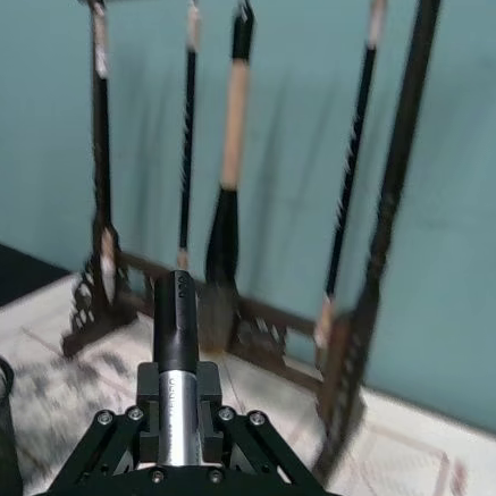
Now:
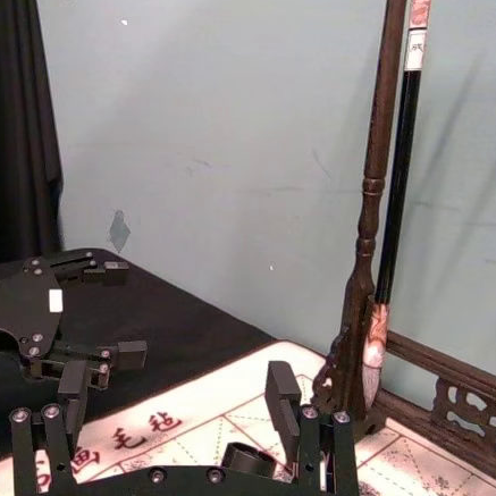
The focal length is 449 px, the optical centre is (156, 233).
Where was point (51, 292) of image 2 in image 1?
out of view
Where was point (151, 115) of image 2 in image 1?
out of view
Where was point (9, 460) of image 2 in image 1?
out of view
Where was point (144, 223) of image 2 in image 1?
out of view
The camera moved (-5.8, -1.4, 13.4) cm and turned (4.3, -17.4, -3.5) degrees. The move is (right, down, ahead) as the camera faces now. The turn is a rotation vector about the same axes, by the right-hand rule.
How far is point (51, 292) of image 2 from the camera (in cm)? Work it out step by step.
Match in image 1: out of view, so can't triangulate
Depth by eye: about 29.2 cm
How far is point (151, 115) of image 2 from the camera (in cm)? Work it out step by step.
Match in image 1: out of view, so can't triangulate
Depth by eye: about 61.6 cm
